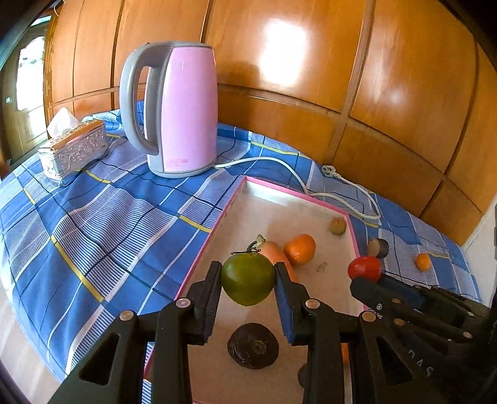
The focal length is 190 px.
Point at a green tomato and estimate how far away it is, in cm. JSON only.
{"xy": [248, 278], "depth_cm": 10.2}
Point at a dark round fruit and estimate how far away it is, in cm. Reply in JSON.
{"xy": [253, 345], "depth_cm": 12.7}
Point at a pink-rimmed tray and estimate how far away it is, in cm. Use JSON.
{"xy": [211, 245], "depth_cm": 21.0}
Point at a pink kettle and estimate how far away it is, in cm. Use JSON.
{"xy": [179, 109], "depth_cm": 24.7}
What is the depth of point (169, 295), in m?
0.17
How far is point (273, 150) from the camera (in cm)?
45.2
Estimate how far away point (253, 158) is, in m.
0.41
